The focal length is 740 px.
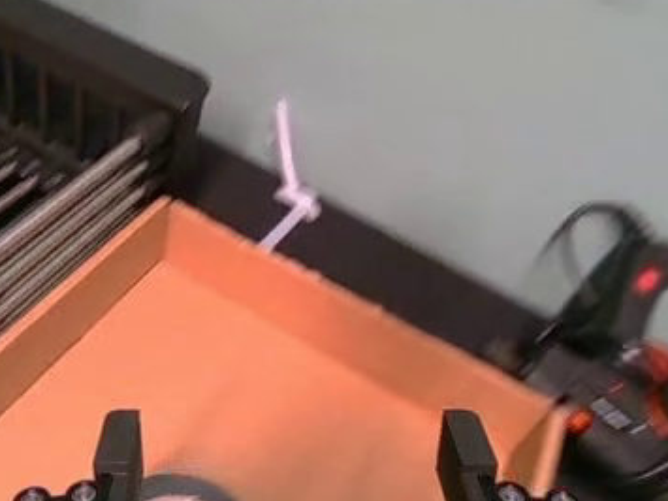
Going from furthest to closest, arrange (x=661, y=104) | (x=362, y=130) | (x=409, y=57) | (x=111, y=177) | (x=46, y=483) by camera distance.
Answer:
(x=362, y=130) > (x=409, y=57) > (x=661, y=104) > (x=111, y=177) > (x=46, y=483)

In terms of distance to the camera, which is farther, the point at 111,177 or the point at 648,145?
the point at 648,145

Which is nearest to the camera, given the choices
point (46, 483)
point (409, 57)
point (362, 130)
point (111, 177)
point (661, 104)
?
point (46, 483)

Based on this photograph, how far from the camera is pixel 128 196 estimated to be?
0.33m

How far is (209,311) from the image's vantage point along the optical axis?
35.5 cm

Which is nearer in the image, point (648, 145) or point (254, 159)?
point (648, 145)

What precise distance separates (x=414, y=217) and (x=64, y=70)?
0.675 ft

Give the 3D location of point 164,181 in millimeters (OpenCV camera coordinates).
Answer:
(-81, -33, 347)

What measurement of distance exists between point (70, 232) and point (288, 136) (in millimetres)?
174

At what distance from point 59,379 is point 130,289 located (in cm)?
6.0

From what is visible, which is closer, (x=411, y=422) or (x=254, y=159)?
(x=411, y=422)

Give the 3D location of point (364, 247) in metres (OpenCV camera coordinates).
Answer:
(0.016, -0.002, 0.416)

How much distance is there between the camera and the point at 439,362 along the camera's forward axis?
0.33 m

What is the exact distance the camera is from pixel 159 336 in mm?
336

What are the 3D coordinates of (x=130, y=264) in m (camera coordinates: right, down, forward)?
(-0.095, 0.007, 0.338)

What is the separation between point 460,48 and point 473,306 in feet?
0.44

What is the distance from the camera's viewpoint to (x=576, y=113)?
1.160ft

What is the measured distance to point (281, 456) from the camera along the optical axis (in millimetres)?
309

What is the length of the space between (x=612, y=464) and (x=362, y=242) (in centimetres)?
16.7

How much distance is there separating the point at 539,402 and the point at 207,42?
26.9cm

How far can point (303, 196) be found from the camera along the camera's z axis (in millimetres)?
416

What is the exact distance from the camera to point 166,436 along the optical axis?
0.992 ft

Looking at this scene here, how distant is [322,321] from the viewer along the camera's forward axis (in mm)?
343
